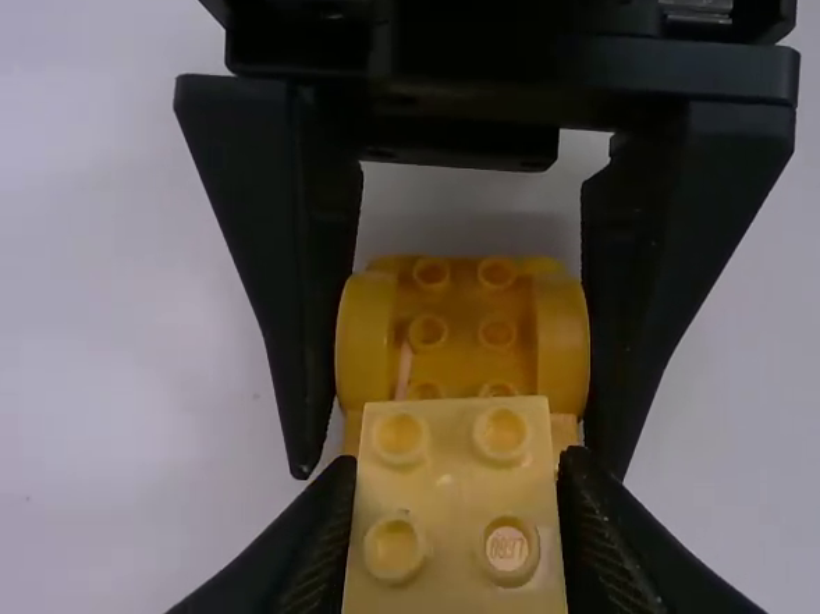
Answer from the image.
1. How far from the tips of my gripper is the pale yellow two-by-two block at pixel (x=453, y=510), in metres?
The pale yellow two-by-two block at pixel (x=453, y=510) is 0.006 m away.
